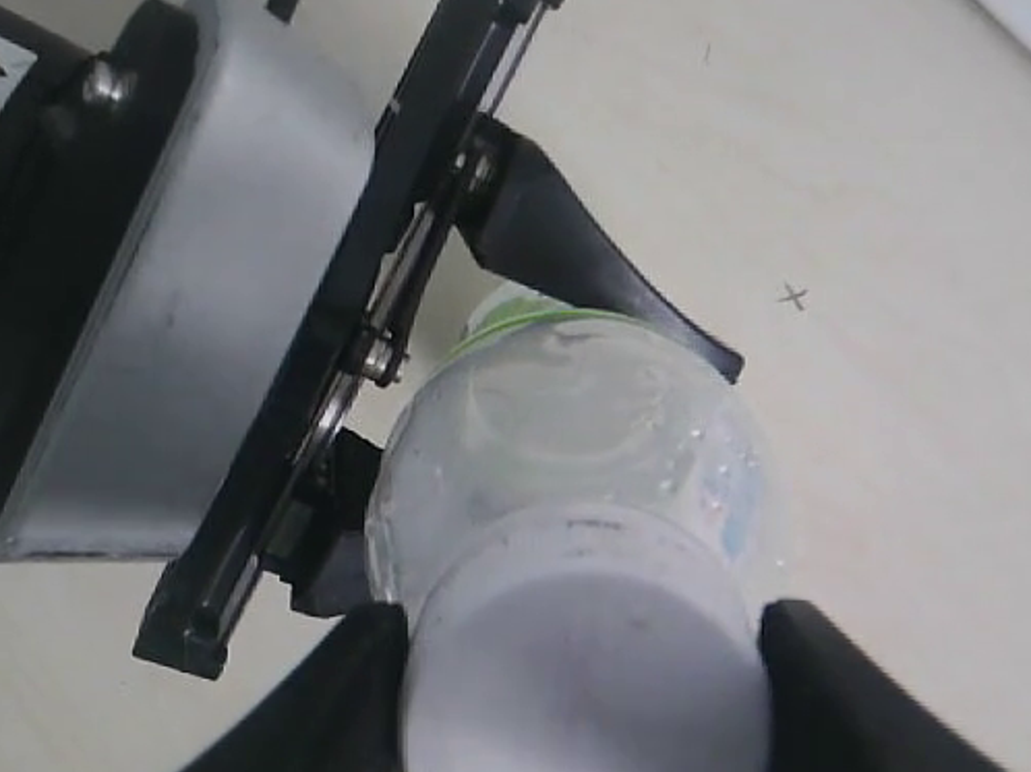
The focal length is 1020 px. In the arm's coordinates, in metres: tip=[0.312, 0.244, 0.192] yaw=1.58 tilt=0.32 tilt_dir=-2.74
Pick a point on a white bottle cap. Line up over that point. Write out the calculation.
White bottle cap: pixel (588, 698)
Where the gripper would land: (588, 681)
Offset right in the picture ≈ 0.002 m
Offset up in the picture ≈ 0.003 m
Picture right, in the arm's axes = (cos(yaw), sin(yaw)) = (cos(1.58), sin(1.58)) = (-0.009, 1.000)
Picture up, in the arm's axes = (-sin(yaw), cos(yaw)) = (-1.000, -0.009)
Move = offset right * picture right + offset up * picture up = 0.002 * (-0.009, 1.000) + 0.003 * (-1.000, -0.009) = (-0.003, 0.002) m
New position = tip + move = (0.312, 0.244) + (-0.003, 0.002) = (0.309, 0.246) m
Length of the move = sqrt((-0.003)^2 + 0.002^2) = 0.004 m
Already lined up (within 0.02 m)? 0.004 < 0.02, so yes
